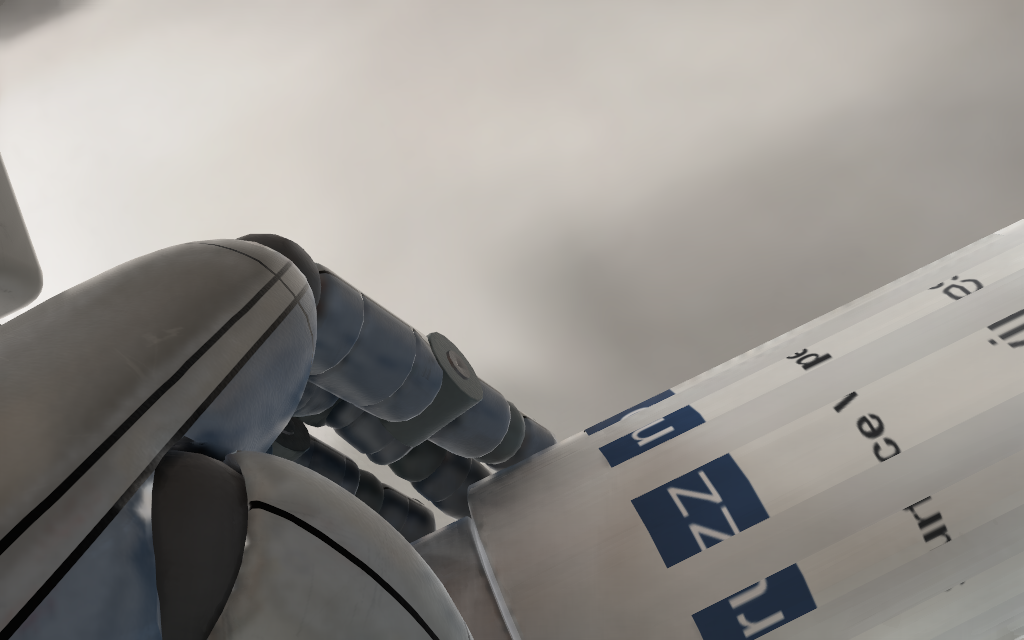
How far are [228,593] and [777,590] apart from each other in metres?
0.097

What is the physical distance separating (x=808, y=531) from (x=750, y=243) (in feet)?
2.230

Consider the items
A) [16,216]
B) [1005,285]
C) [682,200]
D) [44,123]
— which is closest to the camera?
[1005,285]

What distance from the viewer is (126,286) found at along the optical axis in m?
0.098

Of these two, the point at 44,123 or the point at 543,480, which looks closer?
the point at 543,480

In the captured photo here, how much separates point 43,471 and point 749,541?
11.2cm

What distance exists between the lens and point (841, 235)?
2.607ft

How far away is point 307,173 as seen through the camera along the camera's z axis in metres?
0.837

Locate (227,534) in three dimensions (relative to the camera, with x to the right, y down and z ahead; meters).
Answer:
(-0.025, 0.019, 0.079)

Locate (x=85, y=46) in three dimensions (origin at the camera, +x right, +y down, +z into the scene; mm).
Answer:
(-417, -267, 872)

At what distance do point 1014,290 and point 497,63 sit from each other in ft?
2.380

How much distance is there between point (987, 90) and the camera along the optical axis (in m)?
0.806

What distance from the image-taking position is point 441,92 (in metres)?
0.841

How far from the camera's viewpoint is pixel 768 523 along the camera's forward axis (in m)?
0.149

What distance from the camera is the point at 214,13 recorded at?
2.850 feet

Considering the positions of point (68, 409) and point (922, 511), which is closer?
point (68, 409)

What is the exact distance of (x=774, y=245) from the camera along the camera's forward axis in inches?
31.39

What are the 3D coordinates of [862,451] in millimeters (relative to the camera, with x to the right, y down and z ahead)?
(59, 22, 151)

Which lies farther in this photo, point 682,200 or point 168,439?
point 682,200

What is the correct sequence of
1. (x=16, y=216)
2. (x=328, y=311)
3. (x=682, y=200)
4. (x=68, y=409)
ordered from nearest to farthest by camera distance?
(x=68, y=409) < (x=328, y=311) < (x=16, y=216) < (x=682, y=200)

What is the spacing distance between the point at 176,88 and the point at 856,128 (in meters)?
0.639

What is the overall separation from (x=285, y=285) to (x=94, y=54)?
2.890 ft

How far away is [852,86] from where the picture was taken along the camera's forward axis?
81.5 centimetres
